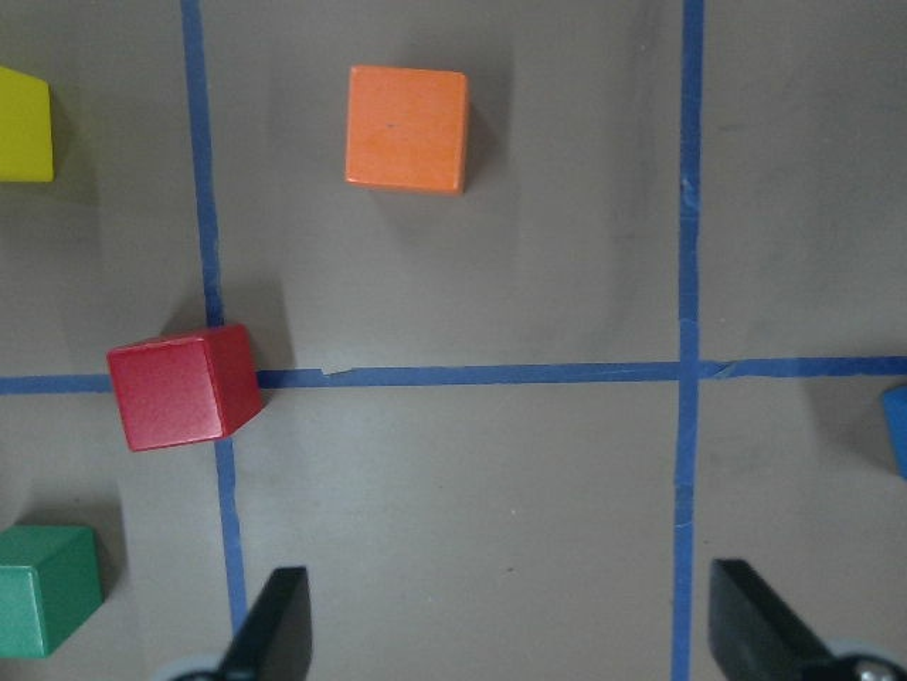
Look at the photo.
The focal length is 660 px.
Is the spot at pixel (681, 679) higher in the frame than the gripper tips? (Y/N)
N

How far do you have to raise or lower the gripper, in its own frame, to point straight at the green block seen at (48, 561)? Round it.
down 7 centimetres

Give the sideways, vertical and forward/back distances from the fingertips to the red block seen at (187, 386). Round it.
left 13 centimetres, up 2 centimetres and forward 14 centimetres

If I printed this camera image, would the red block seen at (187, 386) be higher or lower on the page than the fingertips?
higher

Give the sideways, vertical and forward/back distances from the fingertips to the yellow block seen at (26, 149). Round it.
left 22 centimetres, up 13 centimetres and forward 17 centimetres

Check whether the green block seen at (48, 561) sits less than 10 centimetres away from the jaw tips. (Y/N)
N

